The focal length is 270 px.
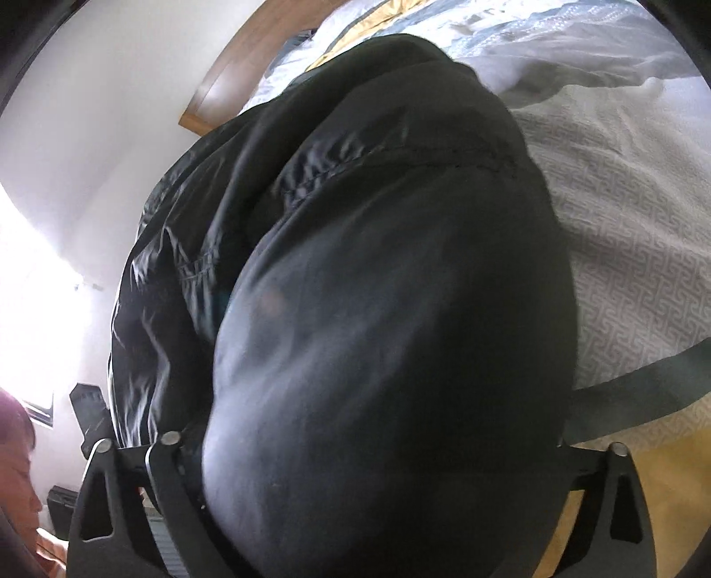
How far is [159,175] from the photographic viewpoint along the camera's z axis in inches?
56.92

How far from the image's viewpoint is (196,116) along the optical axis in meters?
1.183

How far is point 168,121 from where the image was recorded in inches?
45.71

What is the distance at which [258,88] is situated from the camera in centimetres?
92.5

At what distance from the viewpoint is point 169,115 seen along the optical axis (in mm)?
1128

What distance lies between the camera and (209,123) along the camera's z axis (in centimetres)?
126.1
